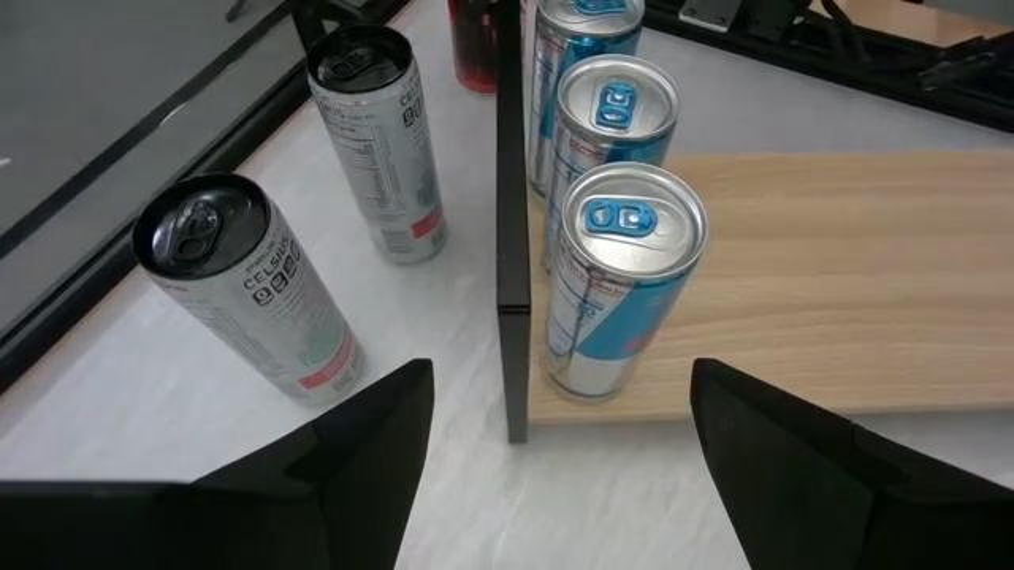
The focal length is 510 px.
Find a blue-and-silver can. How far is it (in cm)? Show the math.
Location: (636, 219)
Edges: (552, 273), (680, 291)
Span in pixels = √((680 - 552)² + (291 - 273)²) = 129 px
Real span ≈ 4.9 cm
Distance from the camera = focal length · real span / span in pixels = 510 · 4.9 / 129 = 19.4 cm
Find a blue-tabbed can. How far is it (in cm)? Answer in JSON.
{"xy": [618, 92], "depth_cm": 21.6}
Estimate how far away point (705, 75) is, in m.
0.500
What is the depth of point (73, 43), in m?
1.928
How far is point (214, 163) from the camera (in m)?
0.418
